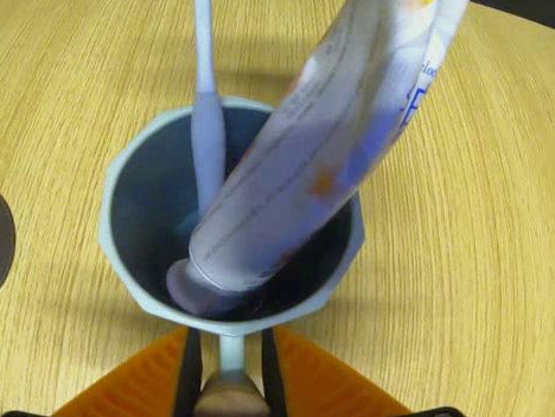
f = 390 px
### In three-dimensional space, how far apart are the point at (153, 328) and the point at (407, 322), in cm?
13.2 cm.

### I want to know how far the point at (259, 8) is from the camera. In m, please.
0.261 m.

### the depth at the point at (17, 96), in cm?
20.6 cm.

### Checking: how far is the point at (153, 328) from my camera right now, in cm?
17.3 cm.

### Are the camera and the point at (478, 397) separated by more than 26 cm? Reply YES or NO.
NO.

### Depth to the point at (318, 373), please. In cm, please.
11.5 cm.

